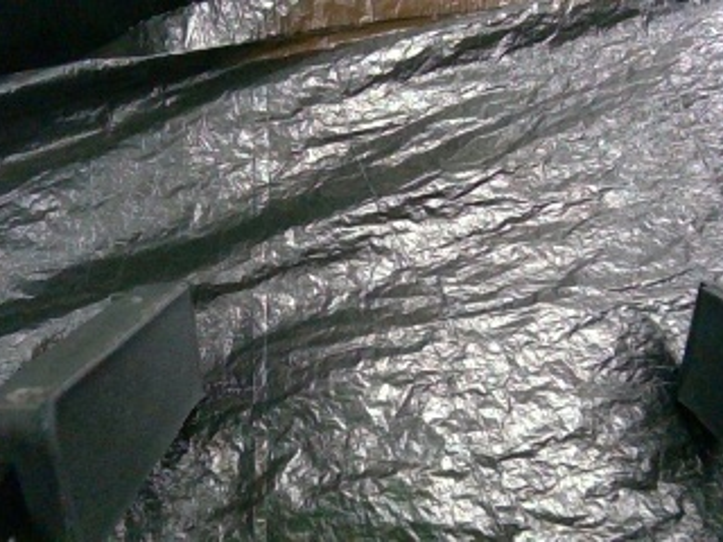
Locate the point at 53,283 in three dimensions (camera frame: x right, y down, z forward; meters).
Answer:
(-0.067, 0.003, 0.112)

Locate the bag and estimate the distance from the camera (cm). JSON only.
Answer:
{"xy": [403, 260], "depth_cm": 10.9}

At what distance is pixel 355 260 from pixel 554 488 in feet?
0.196

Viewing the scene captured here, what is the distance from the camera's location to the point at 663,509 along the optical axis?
0.274 ft

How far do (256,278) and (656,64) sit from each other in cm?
12.1

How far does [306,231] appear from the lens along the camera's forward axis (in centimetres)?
11.3

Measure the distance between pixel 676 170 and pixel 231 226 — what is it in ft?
0.353

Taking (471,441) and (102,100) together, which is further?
(102,100)

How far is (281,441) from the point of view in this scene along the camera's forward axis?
0.094m

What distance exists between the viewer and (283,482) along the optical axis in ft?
0.298

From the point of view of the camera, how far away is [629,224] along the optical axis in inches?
4.28

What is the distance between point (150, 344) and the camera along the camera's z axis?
0.071m

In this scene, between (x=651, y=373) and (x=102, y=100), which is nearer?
(x=651, y=373)

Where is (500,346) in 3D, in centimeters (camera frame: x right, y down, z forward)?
(2.8, 1.5, 9.8)

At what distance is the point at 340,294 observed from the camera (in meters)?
0.106

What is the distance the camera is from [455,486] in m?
0.088

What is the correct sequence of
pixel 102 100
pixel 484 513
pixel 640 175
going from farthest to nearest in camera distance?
pixel 102 100
pixel 640 175
pixel 484 513

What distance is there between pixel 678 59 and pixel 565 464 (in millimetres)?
115
